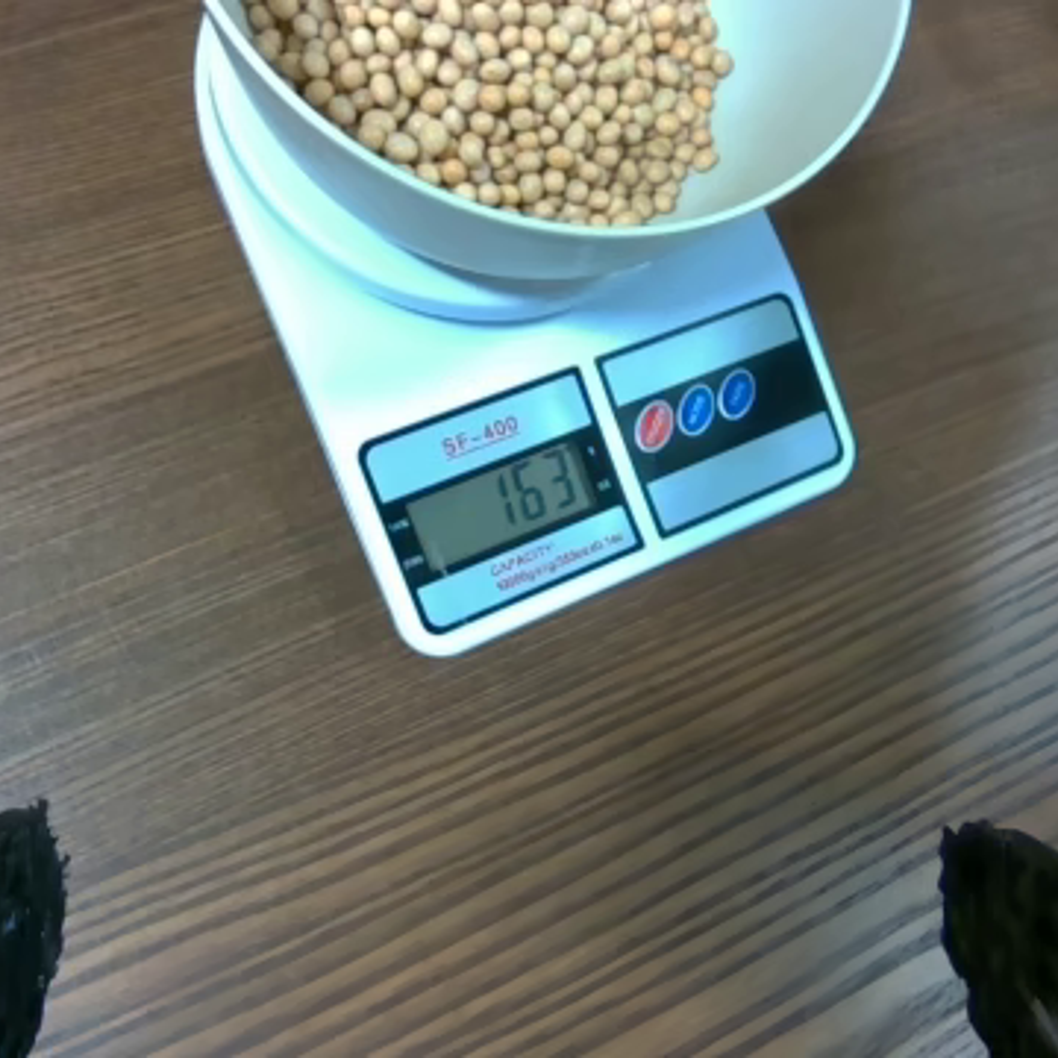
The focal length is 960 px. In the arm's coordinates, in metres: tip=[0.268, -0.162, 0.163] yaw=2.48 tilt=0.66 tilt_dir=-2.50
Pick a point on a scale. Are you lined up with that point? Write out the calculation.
Scale: at (595, 468)
Where the gripper would land, going straight down: (391, 764)
Error right in the image ≈ 0.053 m
Error up in the image ≈ 0.082 m
Image right, in the arm's axes = (cos(yaw), sin(yaw)) = (cos(2.48), sin(2.48)) = (-0.789, 0.614)
Image up, in the arm's axes = (-sin(yaw), cos(yaw)) = (-0.614, -0.789)
Move = error right × image right + error up × image up = 0.053 × (-0.789, 0.614) + 0.082 × (-0.614, -0.789) = (-0.092, -0.032) m
Goal = tip + move = (0.268, -0.162) + (-0.092, -0.032) = (0.176, -0.194) m
Distance to move = √((-0.092)² + (-0.032)²) = 0.097 m
Lined up (within 0.02 m)? 0.097 ≥ 0.02, so no
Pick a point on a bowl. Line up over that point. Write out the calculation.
Bowl: at (818, 119)
Where the gripper would land, going straight down: (391, 764)
Error right in the image ≈ 0.086 m
Error up in the image ≈ 0.151 m
Image right, in the arm's axes = (cos(yaw), sin(yaw)) = (cos(2.48), sin(2.48)) = (-0.789, 0.614)
Image up, in the arm's axes = (-sin(yaw), cos(yaw)) = (-0.614, -0.789)
Move = error right × image right + error up × image up = 0.086 × (-0.789, 0.614) + 0.151 × (-0.614, -0.789) = (-0.161, -0.066) m
Goal = tip + move = (0.268, -0.162) + (-0.161, -0.066) = (0.107, -0.228) m
Distance to move = √((-0.161)² + (-0.066)²) = 0.174 m
Lined up already (within 0.02 m)? 0.174 ≥ 0.02, so no
